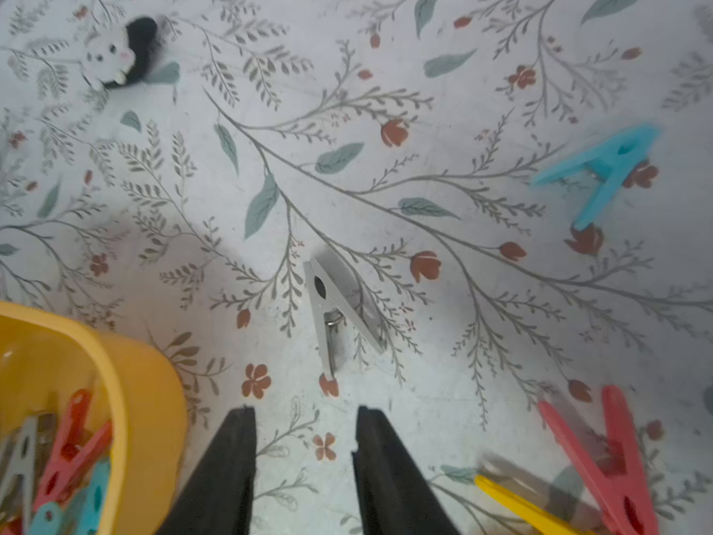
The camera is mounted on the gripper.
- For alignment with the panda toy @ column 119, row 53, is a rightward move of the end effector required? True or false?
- false
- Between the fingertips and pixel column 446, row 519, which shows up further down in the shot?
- pixel column 446, row 519
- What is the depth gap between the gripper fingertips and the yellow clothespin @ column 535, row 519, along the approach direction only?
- 1.7 centimetres
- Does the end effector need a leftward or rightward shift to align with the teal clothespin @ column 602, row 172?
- right
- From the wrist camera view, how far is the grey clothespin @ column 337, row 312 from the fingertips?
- 9.7 centimetres
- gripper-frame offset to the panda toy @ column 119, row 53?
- left by 13.0 centimetres; up by 7.7 centimetres; forward by 21.1 centimetres
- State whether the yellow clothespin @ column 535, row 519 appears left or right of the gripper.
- right
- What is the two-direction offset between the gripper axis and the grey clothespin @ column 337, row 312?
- right by 1.6 centimetres; down by 3.4 centimetres
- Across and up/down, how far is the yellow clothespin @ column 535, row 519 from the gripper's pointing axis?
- right by 9.0 centimetres; down by 7.1 centimetres
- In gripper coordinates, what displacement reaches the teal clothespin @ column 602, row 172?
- right by 14.1 centimetres; up by 3.3 centimetres; forward by 10.3 centimetres
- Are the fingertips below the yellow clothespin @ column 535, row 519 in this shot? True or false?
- false
